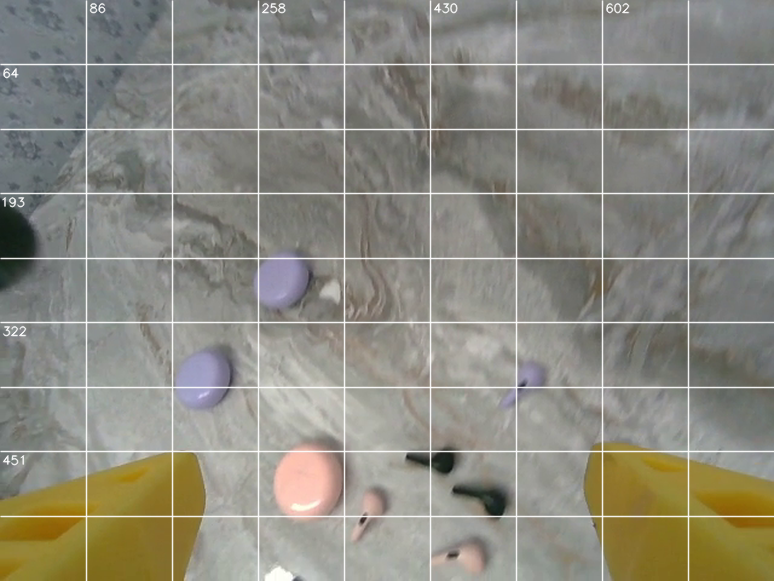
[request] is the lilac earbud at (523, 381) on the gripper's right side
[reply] yes
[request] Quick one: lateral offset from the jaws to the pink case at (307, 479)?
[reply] 54 millimetres to the left
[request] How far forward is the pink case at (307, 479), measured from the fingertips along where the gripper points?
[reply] 158 millimetres
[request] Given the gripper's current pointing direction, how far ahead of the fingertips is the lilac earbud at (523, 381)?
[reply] 164 millimetres
